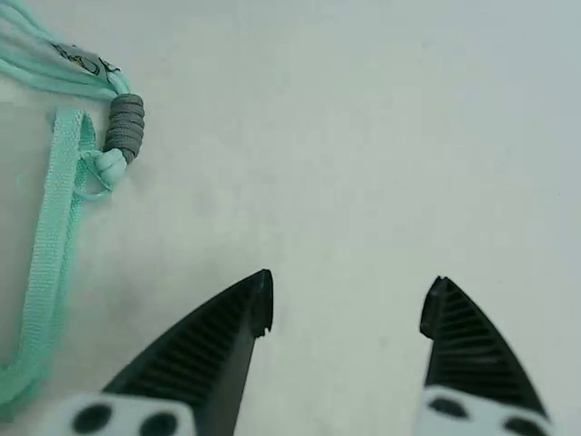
the spot at pixel [176, 49] z-depth: 25.2cm.
d_depth(the spot at pixel [400, 179], the spot at pixel [200, 387]): 16.5cm.
the spot at pixel [229, 337] depth from viewpoint: 9.9cm.
range to the spot at pixel [394, 23]: 30.6cm.
camera range to the spot at pixel [363, 223]: 23.1cm.
viewer distance to the spot at pixel [282, 285]: 20.6cm.
